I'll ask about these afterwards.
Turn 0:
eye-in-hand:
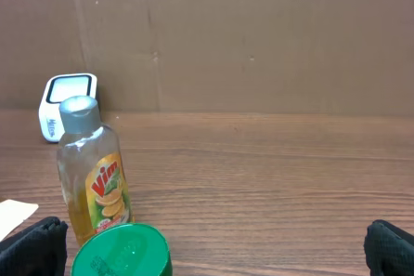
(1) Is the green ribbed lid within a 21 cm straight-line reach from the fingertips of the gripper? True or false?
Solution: true
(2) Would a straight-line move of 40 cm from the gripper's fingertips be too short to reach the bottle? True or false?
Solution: false
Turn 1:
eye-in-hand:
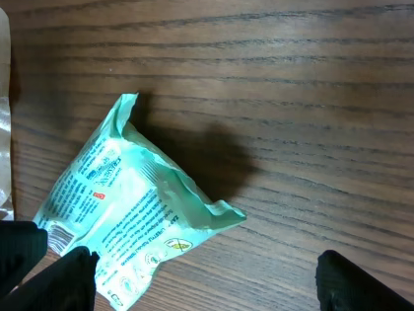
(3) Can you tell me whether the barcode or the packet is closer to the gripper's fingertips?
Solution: the packet
